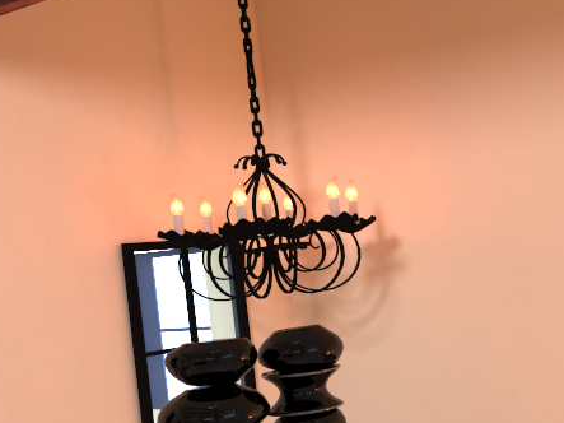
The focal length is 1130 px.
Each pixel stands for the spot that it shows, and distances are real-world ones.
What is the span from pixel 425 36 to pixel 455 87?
185mm

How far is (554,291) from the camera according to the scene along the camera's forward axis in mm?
3027

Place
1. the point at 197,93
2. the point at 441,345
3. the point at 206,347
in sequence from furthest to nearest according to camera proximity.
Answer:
the point at 197,93 → the point at 441,345 → the point at 206,347

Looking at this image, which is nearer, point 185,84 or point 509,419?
point 509,419

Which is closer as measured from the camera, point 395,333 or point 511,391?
point 511,391

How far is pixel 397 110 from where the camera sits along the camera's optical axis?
337 centimetres

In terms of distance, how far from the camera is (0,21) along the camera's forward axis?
3.04m

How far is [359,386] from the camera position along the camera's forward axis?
351cm

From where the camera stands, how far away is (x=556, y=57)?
301 cm

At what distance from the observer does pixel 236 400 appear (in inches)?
58.6

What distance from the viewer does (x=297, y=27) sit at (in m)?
3.64

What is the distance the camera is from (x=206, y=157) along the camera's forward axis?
3.51 metres

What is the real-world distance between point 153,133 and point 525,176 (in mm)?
1087

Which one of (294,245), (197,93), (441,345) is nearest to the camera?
(294,245)

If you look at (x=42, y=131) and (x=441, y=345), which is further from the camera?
(x=441, y=345)

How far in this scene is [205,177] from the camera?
3491mm

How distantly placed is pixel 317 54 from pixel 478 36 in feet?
1.95

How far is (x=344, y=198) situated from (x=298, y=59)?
48 centimetres

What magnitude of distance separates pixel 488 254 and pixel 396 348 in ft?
1.47

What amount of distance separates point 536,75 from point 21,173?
4.56 ft

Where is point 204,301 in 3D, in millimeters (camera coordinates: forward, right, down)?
(3418, -230, 270)

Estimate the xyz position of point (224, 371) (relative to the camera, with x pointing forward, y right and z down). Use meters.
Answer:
(1.50, -0.07, 0.21)

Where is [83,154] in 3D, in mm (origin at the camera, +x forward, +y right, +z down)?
(3168, -536, -153)
